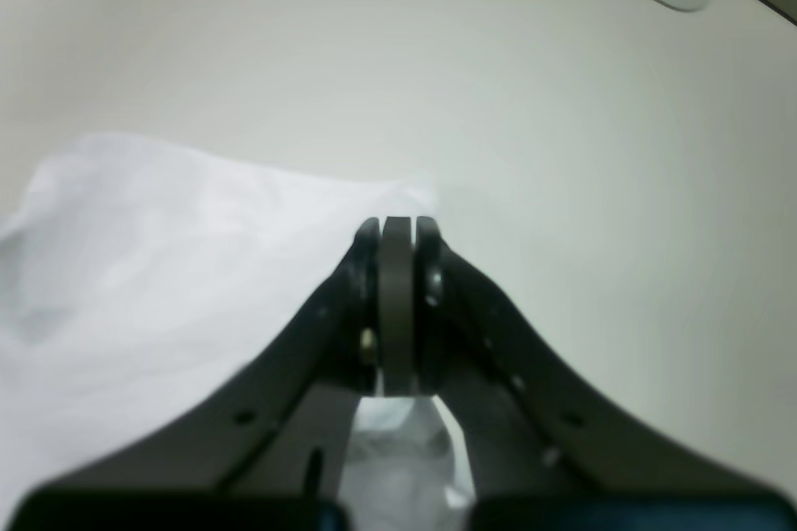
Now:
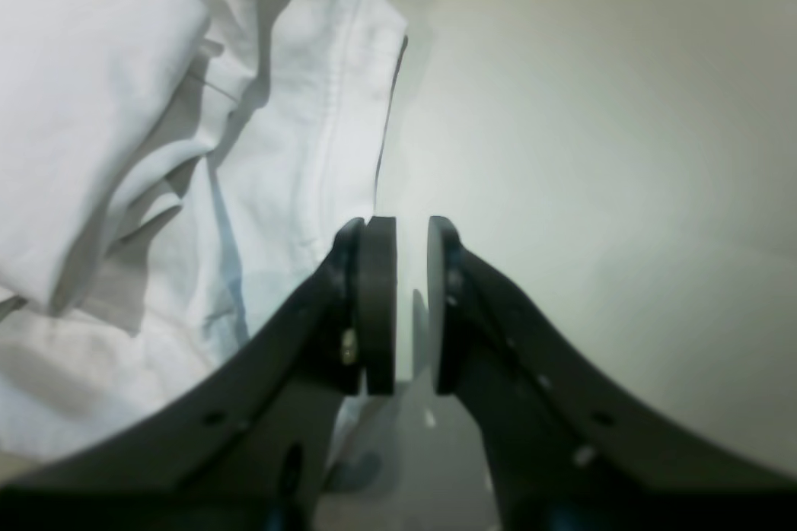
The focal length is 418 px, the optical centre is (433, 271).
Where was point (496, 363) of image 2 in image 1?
on the gripper
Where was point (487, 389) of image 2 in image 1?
on the gripper
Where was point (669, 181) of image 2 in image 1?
out of view
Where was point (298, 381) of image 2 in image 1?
on the gripper
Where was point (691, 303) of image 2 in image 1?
out of view
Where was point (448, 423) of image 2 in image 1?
out of view
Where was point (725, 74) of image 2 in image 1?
out of view
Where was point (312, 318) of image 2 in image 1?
on the gripper
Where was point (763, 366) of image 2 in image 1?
out of view
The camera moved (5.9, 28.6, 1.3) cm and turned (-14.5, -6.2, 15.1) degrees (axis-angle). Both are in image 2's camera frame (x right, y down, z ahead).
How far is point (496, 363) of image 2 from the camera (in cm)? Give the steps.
Same point in image 1: it moves with the camera, so can't triangulate
Depth by eye ~ 7.5 cm
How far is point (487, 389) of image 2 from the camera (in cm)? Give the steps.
Same point in image 1: it moves with the camera, so can't triangulate
Depth by eye ~ 8.0 cm
